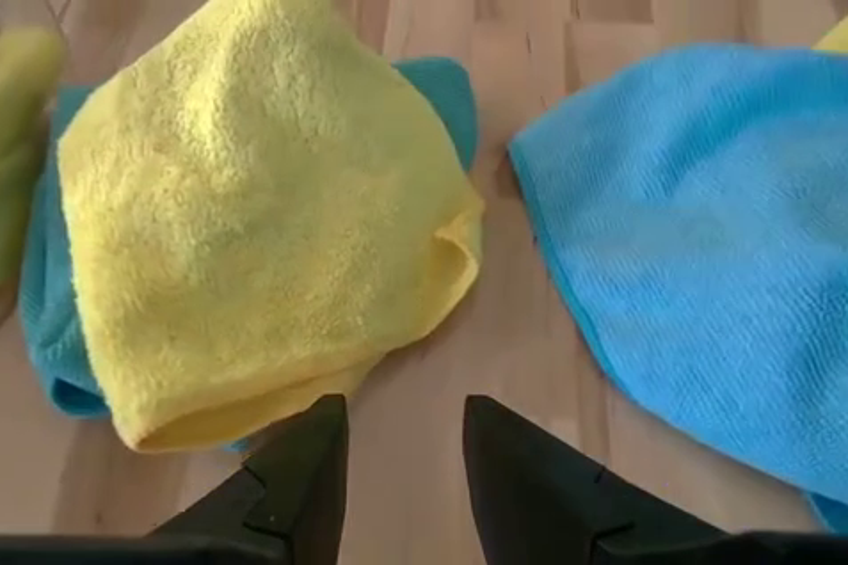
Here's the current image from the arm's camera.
Question: Which side should I shove the yellow towel at pixel (274,203) from, left or right, so it slides out of the frame across the closer side edge?
(A) left
(B) right
Answer: (B) right

Question: Should a rope on the yellow towel at pixel (274,203) be pulled leftwards to centre it in the frame?
(A) yes
(B) no
Answer: (B) no

